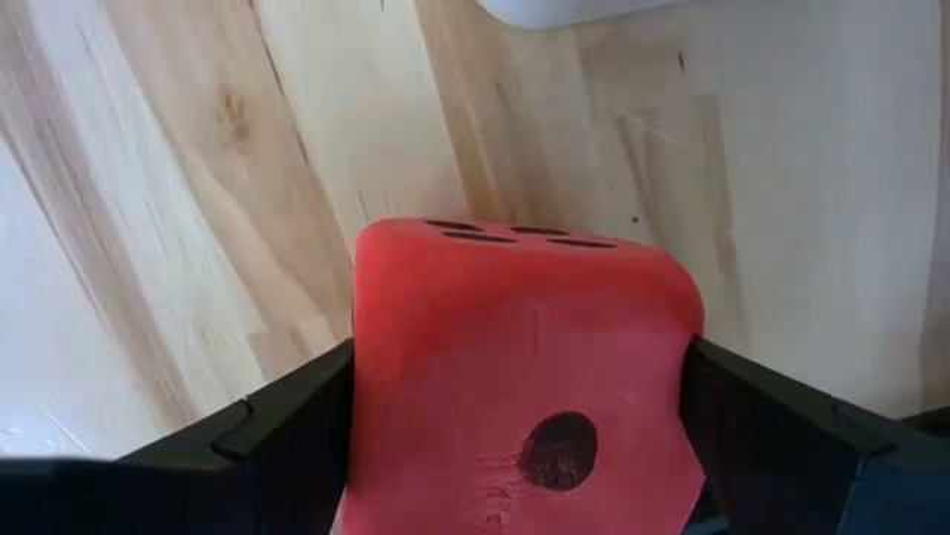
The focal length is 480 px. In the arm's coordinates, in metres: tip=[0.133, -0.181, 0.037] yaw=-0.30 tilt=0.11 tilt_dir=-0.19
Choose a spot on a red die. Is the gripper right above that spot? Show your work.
Red die: pixel (523, 378)
Spot straight below the gripper: (523, 356)
Gap right in the picture ≈ -0.005 m
Gap up in the picture ≈ 0.009 m, after correcting for the viewing angle (in raw pixels, the point is below the landing spot)
Picture right, in the arm's axes = (cos(yaw), sin(yaw)) = (cos(-0.30), sin(-0.30)) = (0.955, -0.296)
Picture up, in the arm's axes = (-sin(yaw), cos(yaw)) = (0.296, 0.955)
Move = gap right × picture right + gap up × picture up = -0.005 × (0.955, -0.296) + 0.009 × (0.296, 0.955) = (-0.002, 0.010) m
New position = tip + move = (0.133, -0.181) + (-0.002, 0.010) = (0.131, -0.171) m
Length of the move = √((-0.002)² + 0.010²) = 0.010 m
Lined up (within 0.02 m)? 0.010 < 0.02, so yes
